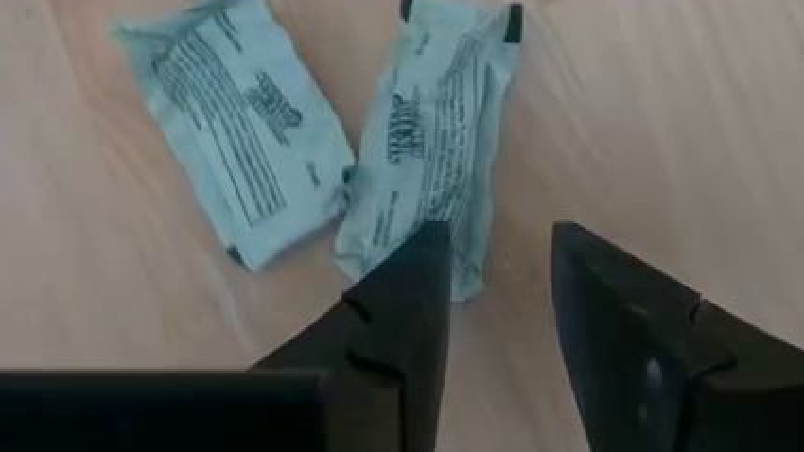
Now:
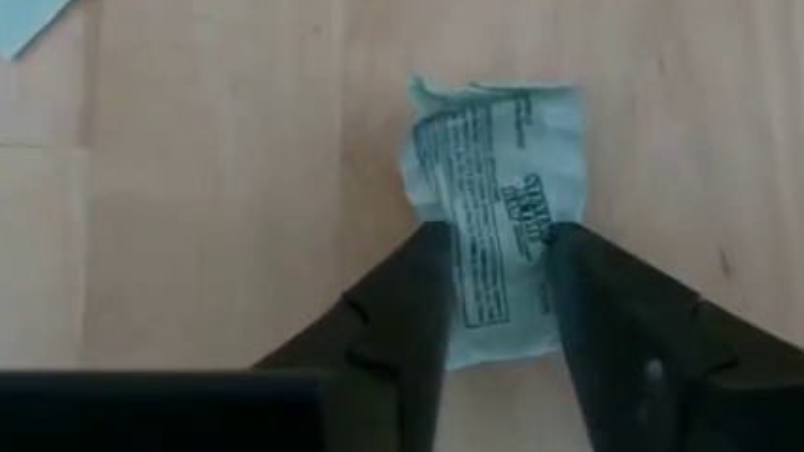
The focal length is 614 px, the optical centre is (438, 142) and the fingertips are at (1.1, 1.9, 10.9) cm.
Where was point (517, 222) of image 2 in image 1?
[267, 117]
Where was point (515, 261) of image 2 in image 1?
[276, 151]
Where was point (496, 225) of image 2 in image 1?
[252, 127]
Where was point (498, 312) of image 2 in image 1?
[275, 203]
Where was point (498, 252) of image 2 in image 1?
[258, 148]
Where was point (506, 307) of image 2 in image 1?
[281, 196]
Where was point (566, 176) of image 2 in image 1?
[282, 59]
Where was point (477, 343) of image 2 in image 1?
[263, 226]
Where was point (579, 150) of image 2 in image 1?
[279, 30]
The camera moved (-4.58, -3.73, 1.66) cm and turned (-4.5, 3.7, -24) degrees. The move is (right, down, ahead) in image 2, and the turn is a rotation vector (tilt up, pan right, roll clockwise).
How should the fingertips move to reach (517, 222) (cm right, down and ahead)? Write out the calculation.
Match in image 1: (267, 117)
Lens distortion: small
Corrected for the turn = (267, 117) rotated by (4.5, -3.7, 24) degrees = (259, -9)
Shift in x = 259 - 517 = -258 px
Pixels from centre = 259 - 438 = -179 px
Depth = (focal length * move right - pixels from centre * move ahead) / shift = (614 * (-4.58) - (-179) * 1.66) / (-258) = (-2812.12 - (-297.14)) / (-258) = -2514.98 / (-258) = 9.7 cm
Right of the camera = (x - centre x) * depth / focal length = (517 - 438) * 9.7 / 614 = 1.2 cm
Down from the camera = (y - centre y) * depth / focal length = (222 - 142) * 9.7 / 614 = 1.3 cm
From the fingertips = (right, down, depth) - fingertips = (1.2, 1.3, 9.7) - (1.1, 1.9, 10.9) = (0.1, -0.6, -1.2) cm
Would closing now pinch that exact spot? yes
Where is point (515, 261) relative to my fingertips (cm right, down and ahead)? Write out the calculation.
Match in image 1: (276, 151)
Lens distortion: small
Corrected for the turn = (276, 151) rotated by (4.5, -3.7, 24) degrees = (254, 27)
Shift in x = 254 - 515 = -261 px
Pixels from centre = 254 - 438 = -184 px
Depth = (focal length * move right - pixels from centre * move ahead) / shift = (614 * (-4.58) - (-184) * 1.66) / (-261) = (-2812.12 - (-305.44)) / (-261) = -2506.68 / (-261) = 9.6 cm
Right of the camera = (x - centre x) * depth / focal length = (515 - 438) * 9.6 / 614 = 1.2 cm
Down from the camera = (y - centre y) * depth / focal length = (261 - 142) * 9.6 / 614 = 1.9 cm
From the fingertips = (right, down, depth) - fingertips = (1.2, 1.9, 9.6) - (1.1, 1.9, 10.9) = (0.1, 0.0, -1.3) cm
Would closing now pinch that exact spot? yes
